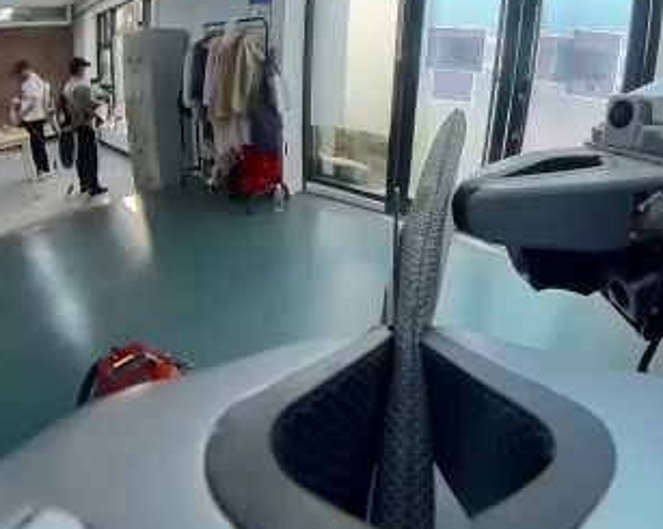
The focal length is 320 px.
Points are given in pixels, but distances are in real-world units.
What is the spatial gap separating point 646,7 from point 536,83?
0.842 meters

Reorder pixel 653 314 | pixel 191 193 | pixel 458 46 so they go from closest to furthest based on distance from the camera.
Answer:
pixel 653 314
pixel 458 46
pixel 191 193

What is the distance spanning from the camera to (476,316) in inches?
63.90

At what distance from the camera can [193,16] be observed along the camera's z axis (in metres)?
2.620

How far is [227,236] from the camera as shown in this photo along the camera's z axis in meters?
2.350

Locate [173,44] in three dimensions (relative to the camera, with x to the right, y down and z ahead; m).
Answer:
(-1.717, -2.088, 2.734)

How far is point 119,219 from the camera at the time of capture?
8.362ft

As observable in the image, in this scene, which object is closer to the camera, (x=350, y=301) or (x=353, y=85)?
(x=350, y=301)

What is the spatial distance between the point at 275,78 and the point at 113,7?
191.96 inches

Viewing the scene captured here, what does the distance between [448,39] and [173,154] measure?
2923 mm

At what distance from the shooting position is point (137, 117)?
320.8 cm

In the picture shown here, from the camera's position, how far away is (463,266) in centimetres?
197.6

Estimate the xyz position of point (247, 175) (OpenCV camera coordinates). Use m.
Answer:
(-0.693, -0.684, 2.571)

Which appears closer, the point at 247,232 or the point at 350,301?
the point at 350,301

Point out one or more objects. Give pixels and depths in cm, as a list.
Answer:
- bag (134, 370): 82.9 cm

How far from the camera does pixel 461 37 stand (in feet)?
5.433

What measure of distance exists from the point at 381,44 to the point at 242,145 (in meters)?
1.367

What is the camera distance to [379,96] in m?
2.226
